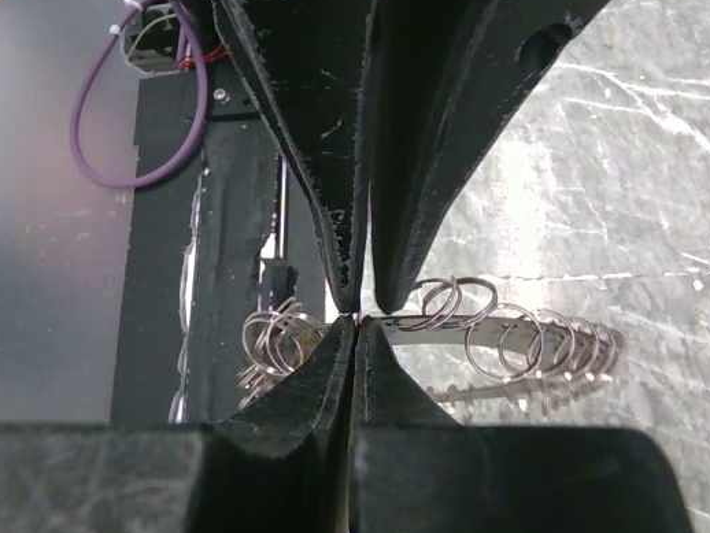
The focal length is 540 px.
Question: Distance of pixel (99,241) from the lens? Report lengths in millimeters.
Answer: 434 mm.

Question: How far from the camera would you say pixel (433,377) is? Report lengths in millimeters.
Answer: 362 mm.

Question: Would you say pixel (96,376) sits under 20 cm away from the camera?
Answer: No.

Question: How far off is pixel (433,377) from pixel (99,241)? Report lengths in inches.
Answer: 11.1 in.

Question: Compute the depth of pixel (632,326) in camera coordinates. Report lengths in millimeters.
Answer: 349 mm.

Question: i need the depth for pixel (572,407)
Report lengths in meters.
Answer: 0.341 m.

